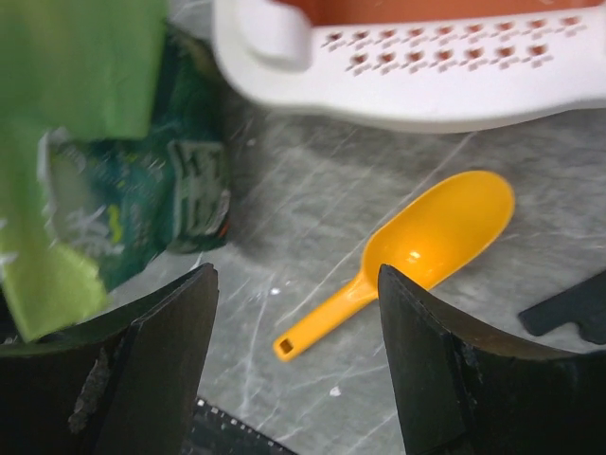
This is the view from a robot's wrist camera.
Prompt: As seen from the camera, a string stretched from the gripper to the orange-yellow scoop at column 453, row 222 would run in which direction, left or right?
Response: right

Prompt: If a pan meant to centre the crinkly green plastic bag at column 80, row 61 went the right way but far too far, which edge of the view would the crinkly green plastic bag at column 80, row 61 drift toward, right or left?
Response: right

